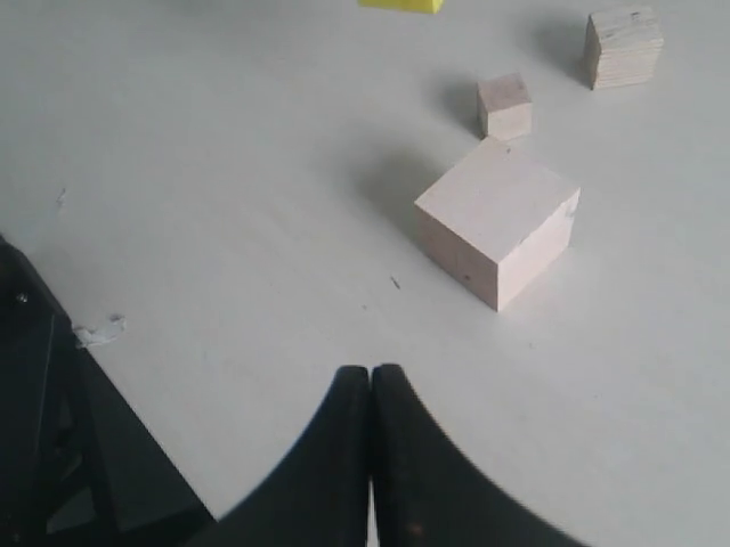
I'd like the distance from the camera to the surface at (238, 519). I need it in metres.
about 0.065 m

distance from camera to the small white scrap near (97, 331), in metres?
about 0.495 m

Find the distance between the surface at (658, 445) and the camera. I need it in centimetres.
about 36.3 cm

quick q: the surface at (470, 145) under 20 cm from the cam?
no

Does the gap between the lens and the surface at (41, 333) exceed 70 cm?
no

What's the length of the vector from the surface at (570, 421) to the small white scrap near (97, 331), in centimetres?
about 39.1 cm

